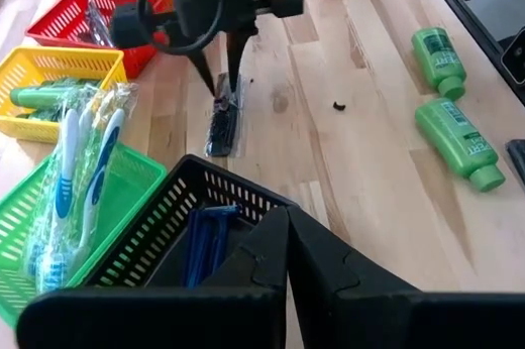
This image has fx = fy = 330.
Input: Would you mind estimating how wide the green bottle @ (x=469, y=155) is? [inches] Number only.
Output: 1.5
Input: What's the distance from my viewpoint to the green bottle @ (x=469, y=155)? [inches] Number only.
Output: 11.6
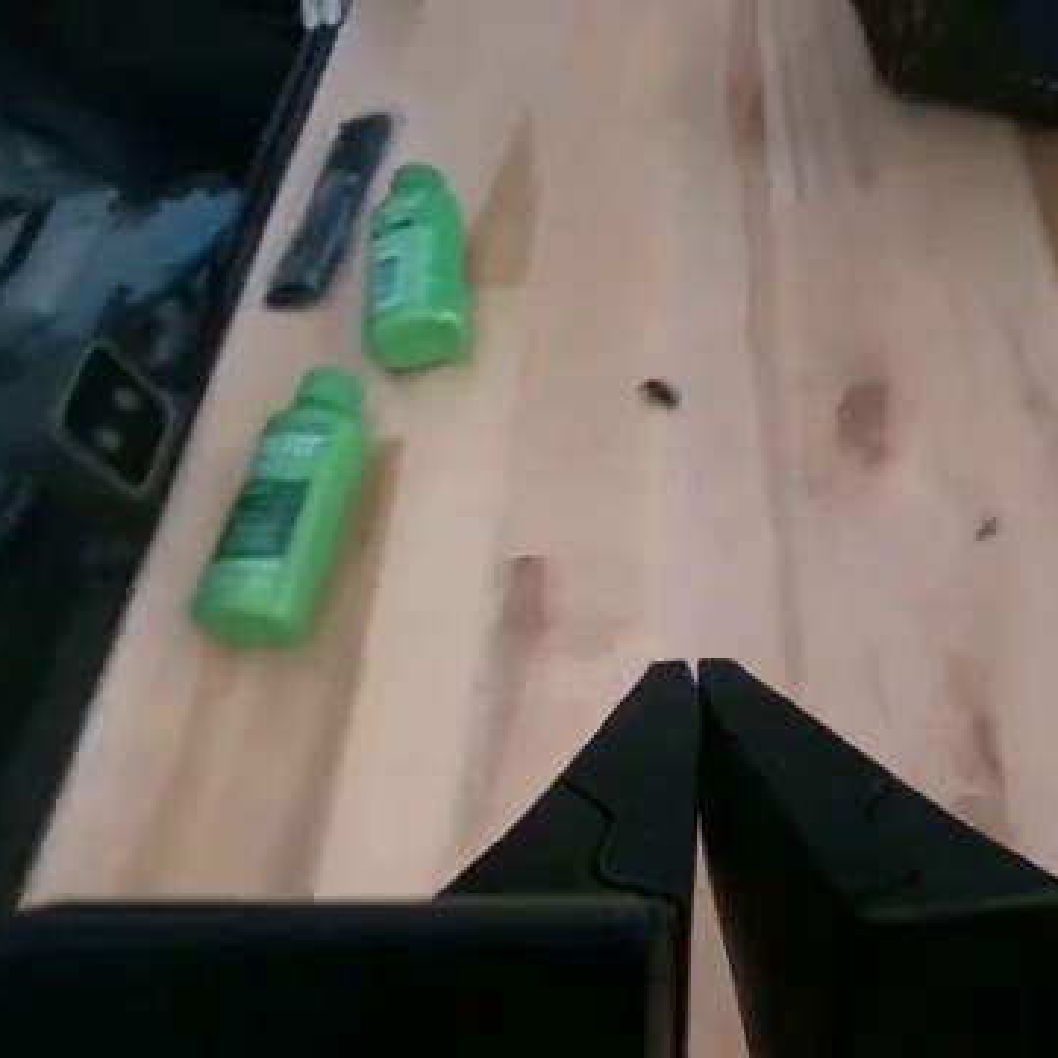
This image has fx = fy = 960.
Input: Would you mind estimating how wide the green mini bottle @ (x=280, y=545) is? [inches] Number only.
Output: 1.4
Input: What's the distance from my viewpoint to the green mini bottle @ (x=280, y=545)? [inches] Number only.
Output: 11.6
